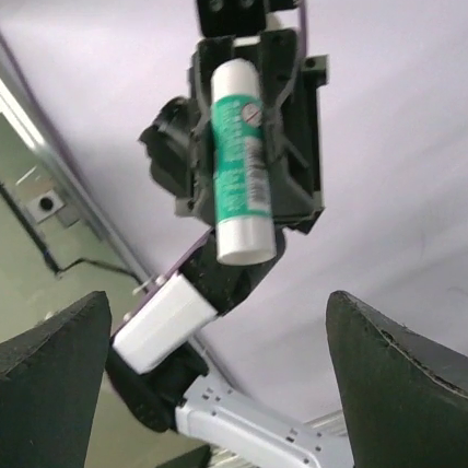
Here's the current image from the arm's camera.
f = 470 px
the green printed label at (x=242, y=177) real width	1.6 cm
depth to the glue stick at (x=244, y=230)	15.9 cm
longest side of the glue stick at (x=244, y=230)	7.8 cm
the green printed label at (x=242, y=177) camera depth	16.3 cm
the glue stick at (x=244, y=230) - width	1.7 cm
